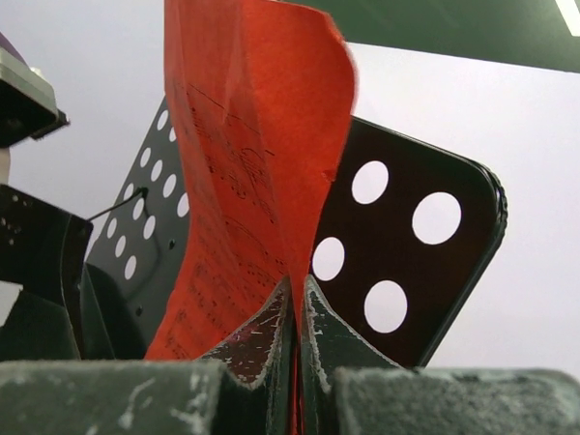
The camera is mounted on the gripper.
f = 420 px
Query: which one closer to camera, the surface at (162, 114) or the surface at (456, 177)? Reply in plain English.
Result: Between the surface at (162, 114) and the surface at (456, 177), the one that comes first in depth is the surface at (456, 177).
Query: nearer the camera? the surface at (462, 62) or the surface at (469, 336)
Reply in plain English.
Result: Comparing the surface at (462, 62) with the surface at (469, 336), the nearer to the camera is the surface at (469, 336).
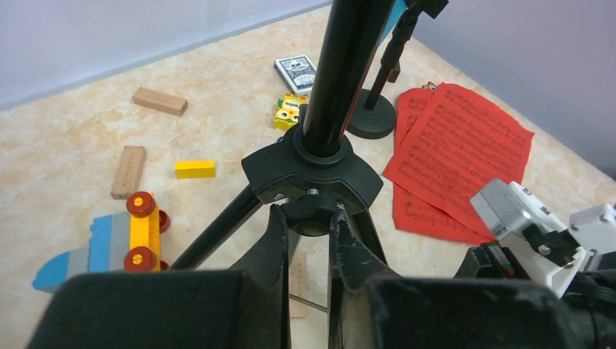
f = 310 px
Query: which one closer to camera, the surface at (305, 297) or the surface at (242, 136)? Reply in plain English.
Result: Between the surface at (305, 297) and the surface at (242, 136), the one that comes first in depth is the surface at (305, 297).
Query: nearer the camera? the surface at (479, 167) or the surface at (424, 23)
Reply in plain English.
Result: Comparing the surface at (479, 167) with the surface at (424, 23), the nearer to the camera is the surface at (479, 167).
